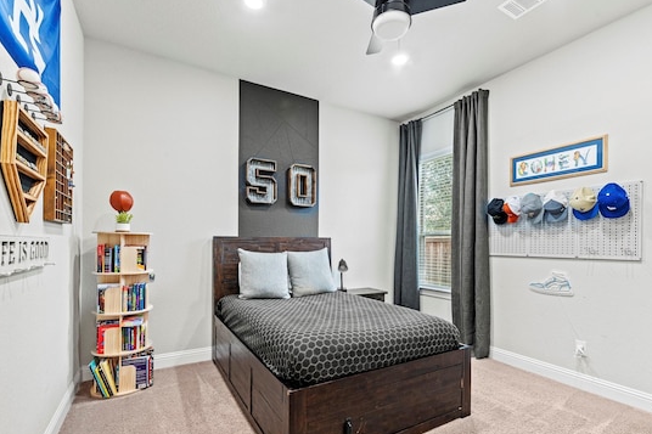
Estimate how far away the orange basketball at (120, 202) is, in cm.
256.2
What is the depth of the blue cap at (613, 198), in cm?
240.2
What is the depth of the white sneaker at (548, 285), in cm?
284.9
